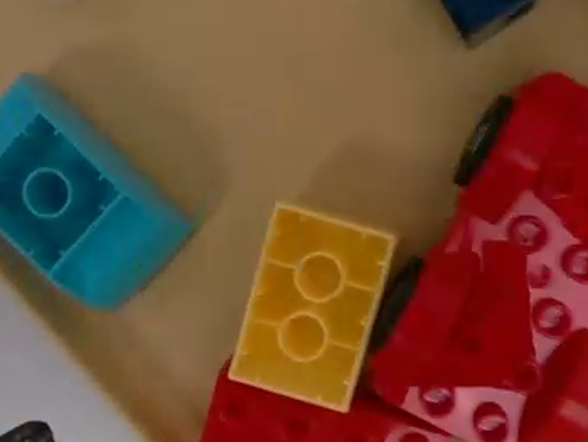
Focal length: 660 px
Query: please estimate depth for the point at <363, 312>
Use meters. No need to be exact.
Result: roughly 0.17 m
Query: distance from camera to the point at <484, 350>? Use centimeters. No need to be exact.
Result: roughly 16 cm
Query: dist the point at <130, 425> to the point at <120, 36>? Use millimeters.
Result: roughly 112 mm
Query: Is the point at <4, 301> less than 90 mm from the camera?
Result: no
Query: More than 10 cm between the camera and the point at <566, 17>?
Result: yes
